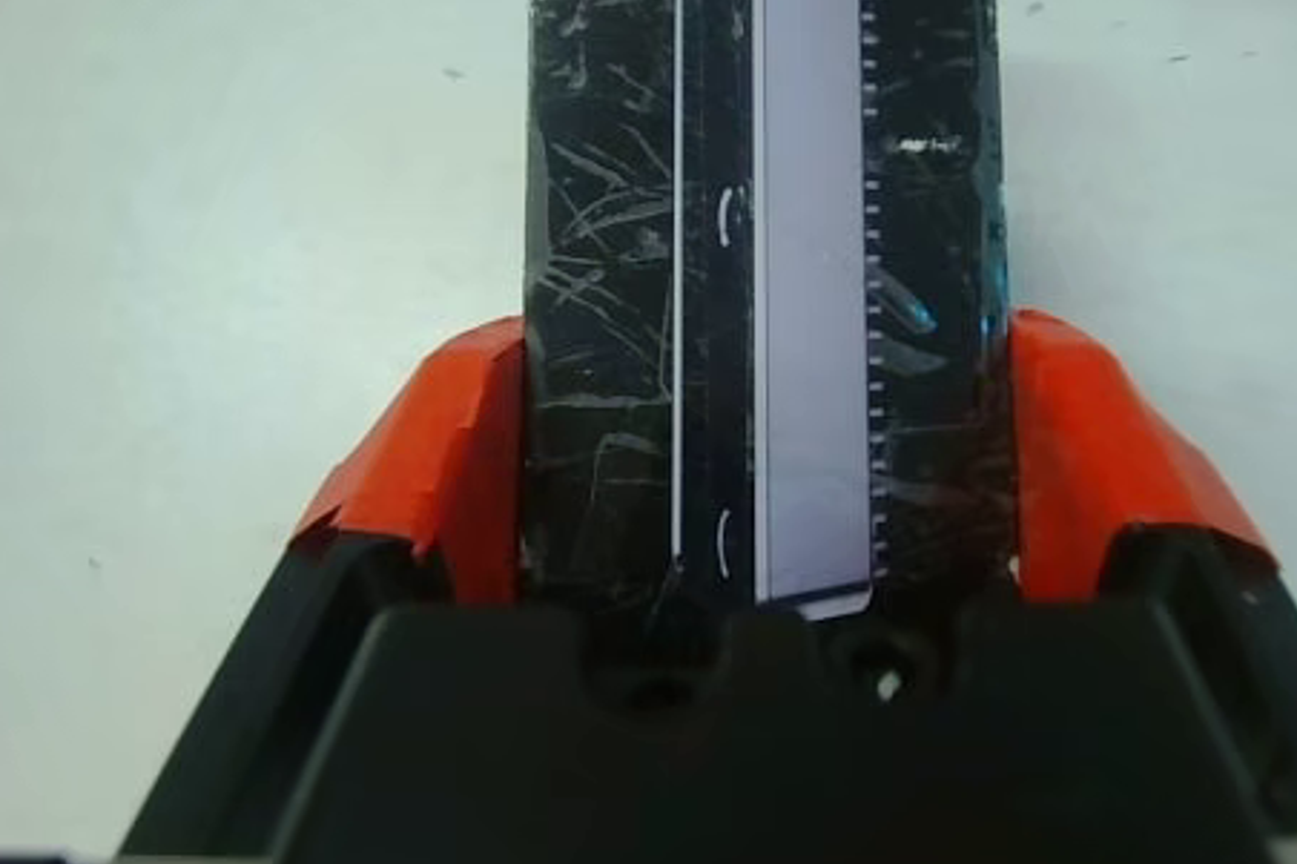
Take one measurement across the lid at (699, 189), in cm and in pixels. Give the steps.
True size ≈ 6.0 cm
Opposite edges: (529, 189), (1000, 189)
Size in the image = 1000 - 529 = 471 px
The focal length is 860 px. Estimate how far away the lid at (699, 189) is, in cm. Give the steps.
Depth = focal length * true size / size in the image = 860 * 6.0 / 471 = 11.0 cm
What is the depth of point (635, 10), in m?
0.113
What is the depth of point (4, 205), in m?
0.161
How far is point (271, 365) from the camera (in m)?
0.152
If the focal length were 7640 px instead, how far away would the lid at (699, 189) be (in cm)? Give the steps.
Depth = focal length * true size / size in the image = 7640 * 6.0 / 471 = 97.3 cm
